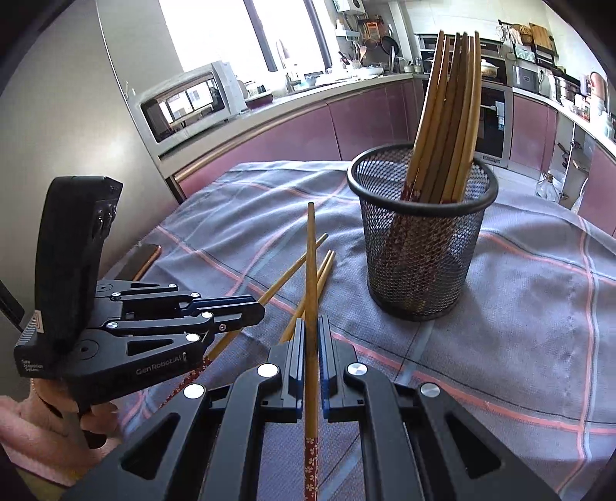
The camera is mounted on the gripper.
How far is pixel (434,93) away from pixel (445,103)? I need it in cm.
1.0 cm
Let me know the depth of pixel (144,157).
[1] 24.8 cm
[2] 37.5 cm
2
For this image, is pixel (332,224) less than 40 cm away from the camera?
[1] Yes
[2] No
1
